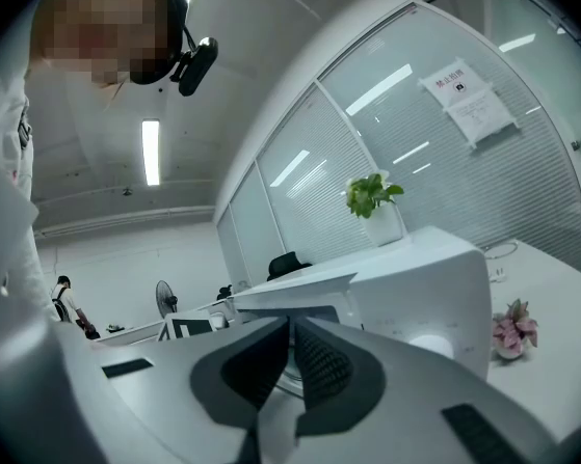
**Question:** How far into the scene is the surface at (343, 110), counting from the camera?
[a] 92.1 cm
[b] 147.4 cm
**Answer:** a

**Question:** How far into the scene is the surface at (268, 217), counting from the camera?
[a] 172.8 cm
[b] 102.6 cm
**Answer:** a

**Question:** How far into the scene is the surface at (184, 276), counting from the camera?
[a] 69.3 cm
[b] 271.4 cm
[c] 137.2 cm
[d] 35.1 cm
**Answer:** b

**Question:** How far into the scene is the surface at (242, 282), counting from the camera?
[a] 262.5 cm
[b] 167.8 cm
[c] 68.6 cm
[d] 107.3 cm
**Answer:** a

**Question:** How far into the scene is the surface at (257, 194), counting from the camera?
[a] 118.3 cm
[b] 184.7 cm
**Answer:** b

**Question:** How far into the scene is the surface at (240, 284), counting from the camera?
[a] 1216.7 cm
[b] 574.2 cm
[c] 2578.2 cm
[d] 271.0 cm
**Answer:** d

